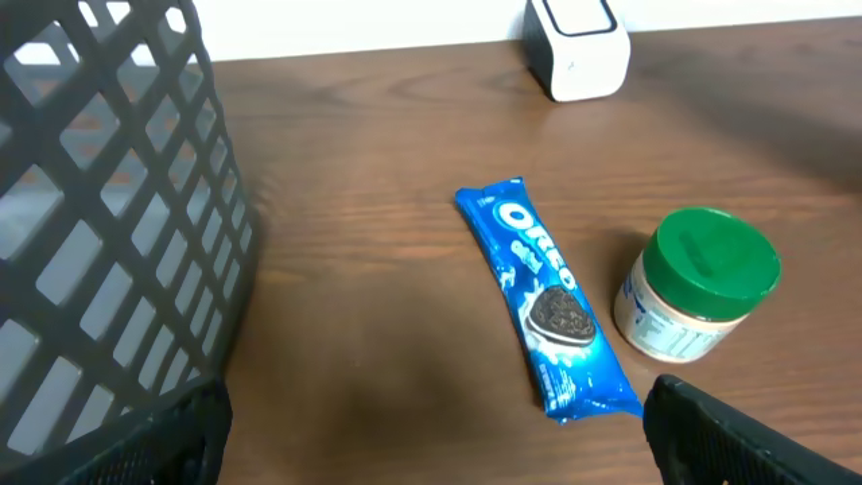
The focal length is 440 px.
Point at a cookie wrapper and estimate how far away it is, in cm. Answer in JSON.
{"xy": [582, 383], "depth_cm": 25.5}
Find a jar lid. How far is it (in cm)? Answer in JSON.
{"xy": [710, 257], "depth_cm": 23.9}
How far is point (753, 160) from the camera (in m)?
0.421
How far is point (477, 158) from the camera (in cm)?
41.9
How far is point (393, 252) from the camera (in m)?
0.346
